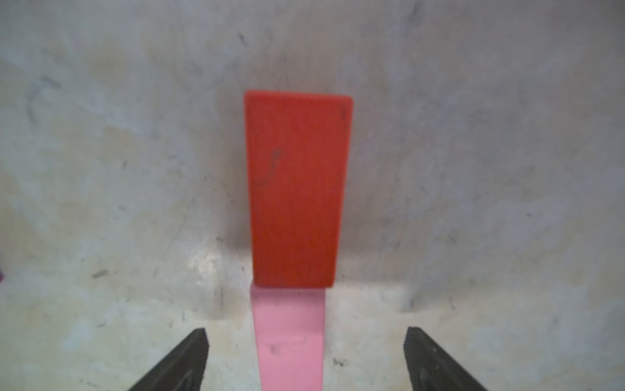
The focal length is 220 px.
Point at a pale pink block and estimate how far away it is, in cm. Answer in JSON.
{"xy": [289, 311], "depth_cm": 8.3}
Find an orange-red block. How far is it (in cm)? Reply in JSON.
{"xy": [294, 246], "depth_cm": 7.3}
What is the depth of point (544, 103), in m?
0.072
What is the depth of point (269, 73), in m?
0.067
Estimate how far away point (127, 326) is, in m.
0.102
